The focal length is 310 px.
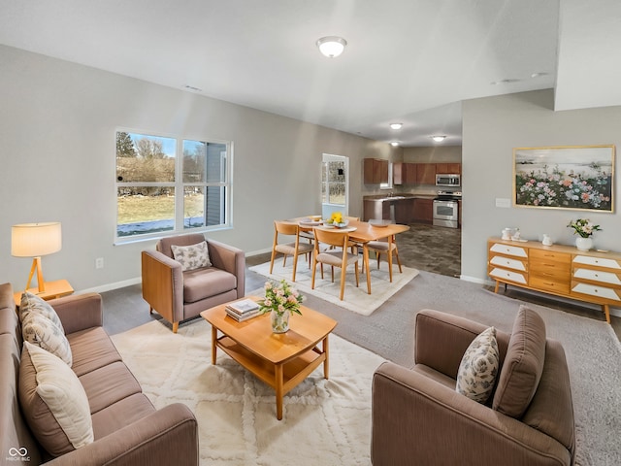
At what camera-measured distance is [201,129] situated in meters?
4.75

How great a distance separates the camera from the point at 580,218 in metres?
3.71

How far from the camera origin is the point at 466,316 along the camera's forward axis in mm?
3357

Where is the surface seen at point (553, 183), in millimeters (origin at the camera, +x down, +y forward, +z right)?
(-603, 3840, 2993)

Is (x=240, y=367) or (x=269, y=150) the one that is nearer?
(x=240, y=367)

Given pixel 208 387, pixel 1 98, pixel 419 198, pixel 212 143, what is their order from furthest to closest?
1. pixel 419 198
2. pixel 212 143
3. pixel 1 98
4. pixel 208 387

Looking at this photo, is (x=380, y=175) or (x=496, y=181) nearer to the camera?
(x=496, y=181)

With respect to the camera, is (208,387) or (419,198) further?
(419,198)

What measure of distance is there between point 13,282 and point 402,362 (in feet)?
13.1

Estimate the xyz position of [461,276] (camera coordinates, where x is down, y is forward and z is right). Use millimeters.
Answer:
(636, 4594, 2222)

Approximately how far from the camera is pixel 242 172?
211 inches

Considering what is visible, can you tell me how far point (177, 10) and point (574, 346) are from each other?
4302 millimetres

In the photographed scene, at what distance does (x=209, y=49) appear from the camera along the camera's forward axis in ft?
9.99

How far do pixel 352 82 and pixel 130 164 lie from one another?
10.2ft

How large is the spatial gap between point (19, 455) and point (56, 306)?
56.6 inches

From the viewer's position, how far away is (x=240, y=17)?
2.44 metres

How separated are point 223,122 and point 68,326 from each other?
3.79 meters

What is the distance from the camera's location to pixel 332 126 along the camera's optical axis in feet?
23.0

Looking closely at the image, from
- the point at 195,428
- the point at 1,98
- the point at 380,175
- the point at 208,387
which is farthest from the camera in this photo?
the point at 380,175

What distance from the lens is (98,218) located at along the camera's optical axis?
383 centimetres

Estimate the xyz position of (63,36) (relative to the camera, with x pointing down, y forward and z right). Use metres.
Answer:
(-1.78, 2.82, -2.24)

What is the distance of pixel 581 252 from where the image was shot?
3414 millimetres

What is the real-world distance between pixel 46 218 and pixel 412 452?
161 inches
